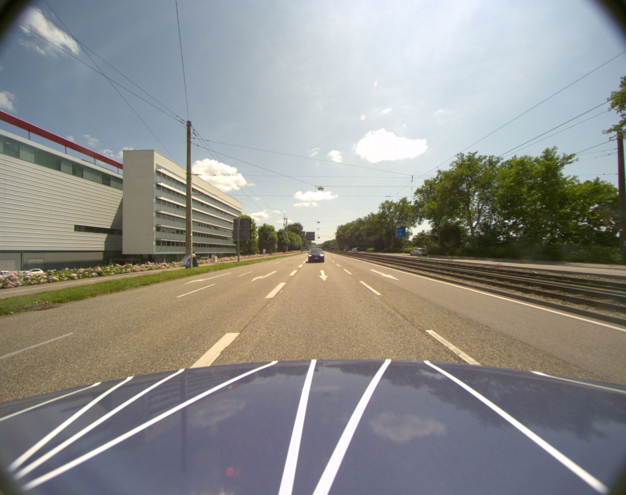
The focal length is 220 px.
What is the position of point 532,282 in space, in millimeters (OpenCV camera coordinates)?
(10112, 1483, 10168)

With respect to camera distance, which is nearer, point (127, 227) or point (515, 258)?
point (515, 258)

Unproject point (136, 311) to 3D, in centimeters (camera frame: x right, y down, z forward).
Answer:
(-527, 181, 652)

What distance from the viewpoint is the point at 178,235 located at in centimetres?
6074

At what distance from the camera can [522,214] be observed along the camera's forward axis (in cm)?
2592

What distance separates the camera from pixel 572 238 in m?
29.5

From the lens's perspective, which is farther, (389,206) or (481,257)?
(389,206)

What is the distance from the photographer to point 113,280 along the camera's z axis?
12505 mm

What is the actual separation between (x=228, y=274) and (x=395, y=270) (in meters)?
11.8

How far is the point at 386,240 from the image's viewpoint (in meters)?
71.7

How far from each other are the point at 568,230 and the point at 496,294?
90.2 ft

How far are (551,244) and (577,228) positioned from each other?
402cm

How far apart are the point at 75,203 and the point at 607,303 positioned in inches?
3074

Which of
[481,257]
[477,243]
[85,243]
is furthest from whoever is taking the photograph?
[85,243]

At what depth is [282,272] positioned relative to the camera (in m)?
15.5

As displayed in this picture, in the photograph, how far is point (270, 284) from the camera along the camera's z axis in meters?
10.6

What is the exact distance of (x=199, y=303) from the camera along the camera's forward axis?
23.6 feet

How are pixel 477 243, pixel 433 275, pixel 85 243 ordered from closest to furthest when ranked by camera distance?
pixel 433 275 < pixel 477 243 < pixel 85 243

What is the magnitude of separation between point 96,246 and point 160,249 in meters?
16.9

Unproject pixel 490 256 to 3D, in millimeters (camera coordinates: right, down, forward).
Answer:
(24788, 911, 30870)

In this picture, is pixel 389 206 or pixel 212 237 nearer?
pixel 389 206

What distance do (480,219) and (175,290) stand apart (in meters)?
42.4

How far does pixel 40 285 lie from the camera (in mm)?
10565
